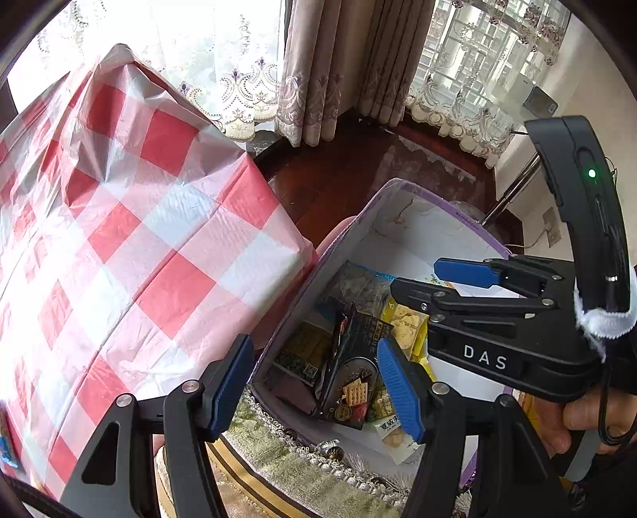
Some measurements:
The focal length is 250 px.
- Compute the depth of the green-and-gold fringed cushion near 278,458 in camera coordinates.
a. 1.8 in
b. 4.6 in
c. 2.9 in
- b.
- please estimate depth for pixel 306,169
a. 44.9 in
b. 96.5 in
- a.
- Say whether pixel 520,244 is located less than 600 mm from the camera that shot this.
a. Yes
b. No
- b.
